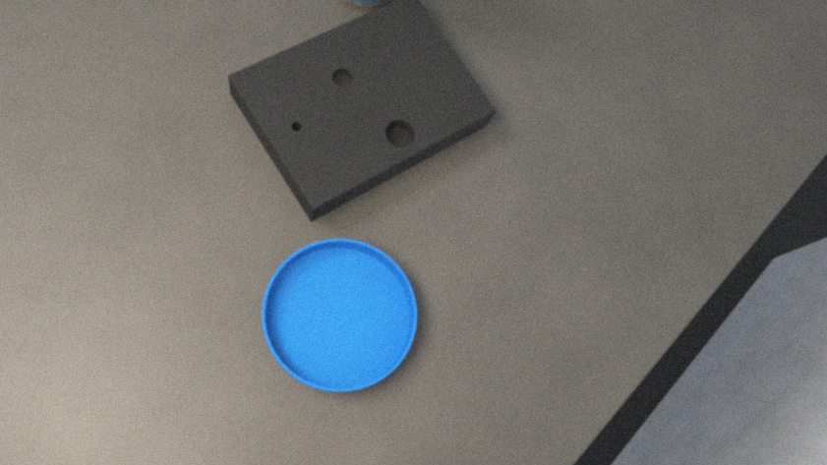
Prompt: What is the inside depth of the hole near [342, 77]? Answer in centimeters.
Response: 0.5

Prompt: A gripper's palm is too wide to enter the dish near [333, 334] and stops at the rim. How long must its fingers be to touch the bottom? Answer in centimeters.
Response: 1.1

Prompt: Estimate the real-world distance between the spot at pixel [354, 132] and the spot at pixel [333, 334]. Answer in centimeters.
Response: 11.6

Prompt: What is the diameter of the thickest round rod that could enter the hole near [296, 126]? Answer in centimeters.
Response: 0.6

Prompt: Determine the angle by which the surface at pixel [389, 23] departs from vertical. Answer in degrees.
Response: 90

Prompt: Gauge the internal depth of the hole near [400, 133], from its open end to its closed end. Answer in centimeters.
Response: 0.9

